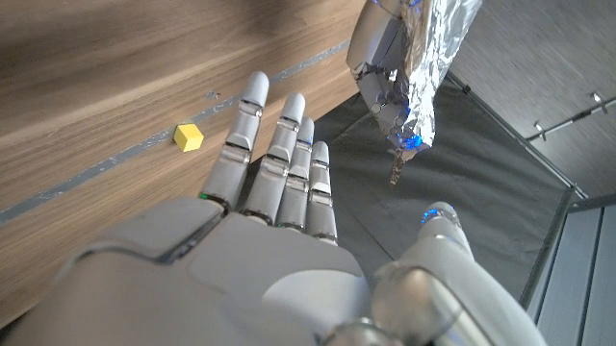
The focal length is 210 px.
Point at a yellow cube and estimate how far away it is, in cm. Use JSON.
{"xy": [189, 137], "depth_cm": 30.3}
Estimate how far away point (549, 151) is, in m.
1.563
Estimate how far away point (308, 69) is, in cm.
44.0
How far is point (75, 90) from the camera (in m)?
0.189
